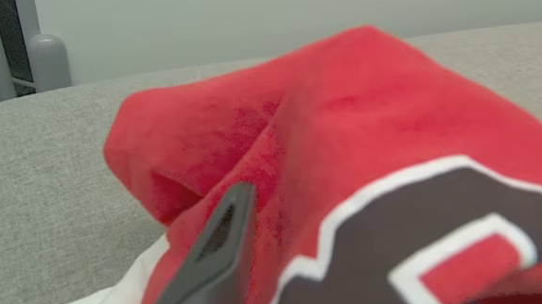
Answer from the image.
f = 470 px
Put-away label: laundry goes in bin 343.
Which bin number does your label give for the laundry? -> The label says bin 343.
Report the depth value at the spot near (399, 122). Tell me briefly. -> The spot near (399, 122) sits about 3.5 in away.
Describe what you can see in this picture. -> A bunched-up red cloth with a dark, white-edged design is next to a dark gripper finger, with a grey fabric surface and a pale wall behind.
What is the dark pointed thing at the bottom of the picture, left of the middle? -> It is a finger of your gripper.
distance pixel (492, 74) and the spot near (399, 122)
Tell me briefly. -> I get 12.4 in.
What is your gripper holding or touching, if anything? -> A red fabric item
